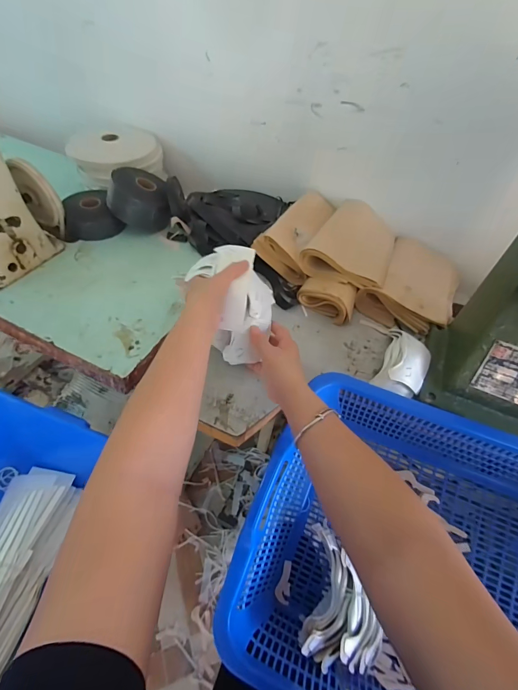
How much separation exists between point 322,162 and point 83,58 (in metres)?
0.895

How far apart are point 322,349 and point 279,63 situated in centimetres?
54.5

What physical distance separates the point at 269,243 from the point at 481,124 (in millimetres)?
402

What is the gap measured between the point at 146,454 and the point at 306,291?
1.358 ft

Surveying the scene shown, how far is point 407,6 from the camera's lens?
0.492 meters

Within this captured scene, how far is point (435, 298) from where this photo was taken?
653mm

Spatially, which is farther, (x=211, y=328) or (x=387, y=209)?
(x=387, y=209)

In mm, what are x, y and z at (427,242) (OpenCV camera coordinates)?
(361, -220, 718)

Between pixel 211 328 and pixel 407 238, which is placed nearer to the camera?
pixel 211 328

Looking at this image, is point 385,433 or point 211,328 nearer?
point 211,328

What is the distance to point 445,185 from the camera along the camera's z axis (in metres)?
0.642

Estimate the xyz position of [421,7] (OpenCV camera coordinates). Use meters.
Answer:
(0.235, -0.491, 0.486)

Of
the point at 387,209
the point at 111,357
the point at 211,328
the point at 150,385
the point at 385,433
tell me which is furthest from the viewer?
the point at 387,209

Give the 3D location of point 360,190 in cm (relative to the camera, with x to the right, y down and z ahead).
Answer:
(21.7, -33.2, 71.9)

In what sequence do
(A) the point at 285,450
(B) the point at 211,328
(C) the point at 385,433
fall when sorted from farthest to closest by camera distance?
(C) the point at 385,433
(A) the point at 285,450
(B) the point at 211,328

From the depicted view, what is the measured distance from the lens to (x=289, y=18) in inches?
22.61

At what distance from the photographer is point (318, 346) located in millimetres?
582

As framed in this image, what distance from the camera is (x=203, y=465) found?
114.7cm

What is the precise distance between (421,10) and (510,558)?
821 millimetres

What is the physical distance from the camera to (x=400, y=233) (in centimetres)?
73.5

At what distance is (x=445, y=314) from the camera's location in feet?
2.025

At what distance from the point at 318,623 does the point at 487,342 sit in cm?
44.7

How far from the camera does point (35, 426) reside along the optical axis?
2.215 feet
